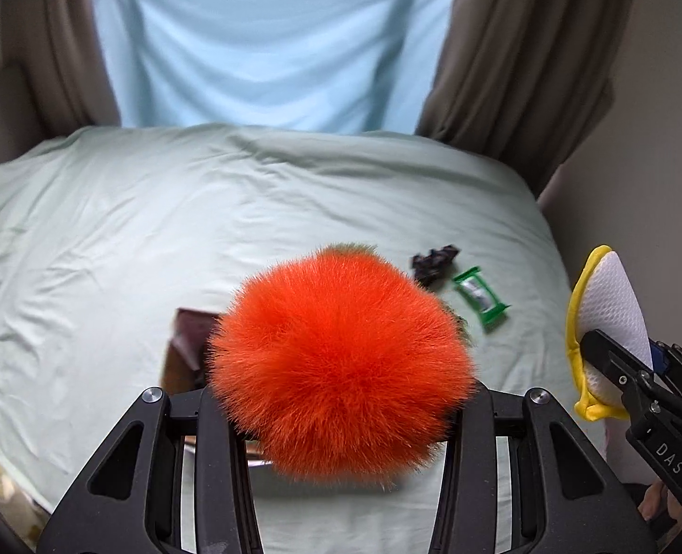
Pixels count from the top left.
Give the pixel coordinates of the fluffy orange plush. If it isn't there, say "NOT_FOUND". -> x=341, y=362
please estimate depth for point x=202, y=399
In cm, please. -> About 7.1cm.
